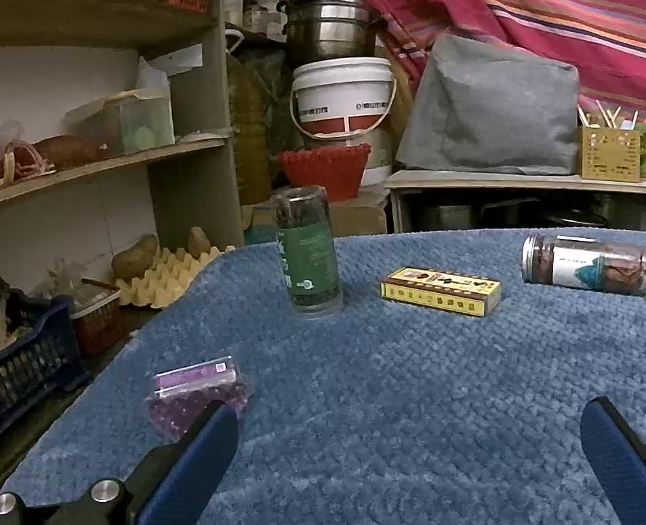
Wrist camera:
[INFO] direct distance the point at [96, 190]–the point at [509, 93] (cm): 100
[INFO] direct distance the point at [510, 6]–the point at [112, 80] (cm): 115
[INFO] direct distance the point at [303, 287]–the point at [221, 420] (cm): 33
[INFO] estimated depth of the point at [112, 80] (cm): 83
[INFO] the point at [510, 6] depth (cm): 105
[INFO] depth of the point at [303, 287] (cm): 43
